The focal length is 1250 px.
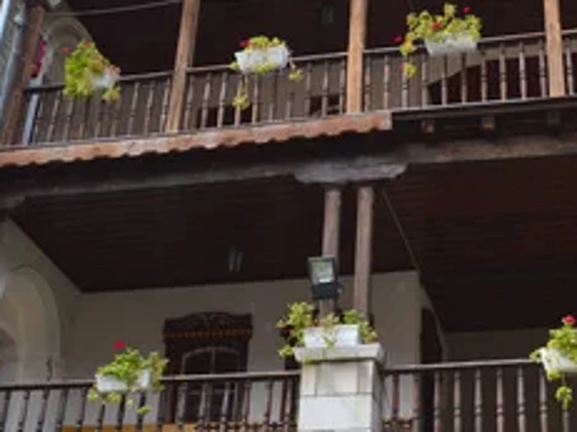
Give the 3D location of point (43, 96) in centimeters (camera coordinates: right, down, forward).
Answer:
(-247, -122, 1283)

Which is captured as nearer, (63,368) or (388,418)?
(388,418)

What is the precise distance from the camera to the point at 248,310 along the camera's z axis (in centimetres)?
1363

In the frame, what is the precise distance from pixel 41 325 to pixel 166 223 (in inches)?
84.1

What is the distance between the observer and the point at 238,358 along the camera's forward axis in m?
13.5

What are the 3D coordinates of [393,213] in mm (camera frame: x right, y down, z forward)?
(1018, -24, 12133)

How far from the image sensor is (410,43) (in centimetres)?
1146

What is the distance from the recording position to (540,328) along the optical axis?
46.2 ft

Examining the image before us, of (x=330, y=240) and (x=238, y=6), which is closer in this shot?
(x=330, y=240)

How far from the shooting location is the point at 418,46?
1171cm

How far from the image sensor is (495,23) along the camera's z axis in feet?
46.0

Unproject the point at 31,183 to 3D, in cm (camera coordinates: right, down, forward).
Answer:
(-243, -32, 1206)

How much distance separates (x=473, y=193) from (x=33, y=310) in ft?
16.7

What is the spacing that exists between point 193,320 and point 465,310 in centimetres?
297

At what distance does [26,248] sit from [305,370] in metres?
4.24

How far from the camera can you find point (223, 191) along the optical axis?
11.9m

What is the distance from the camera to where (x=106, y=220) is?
1270cm

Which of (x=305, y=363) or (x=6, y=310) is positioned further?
(x=6, y=310)

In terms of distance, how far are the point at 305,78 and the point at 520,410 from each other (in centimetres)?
576

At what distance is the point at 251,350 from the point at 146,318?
4.35 ft

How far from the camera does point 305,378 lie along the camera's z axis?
10151mm
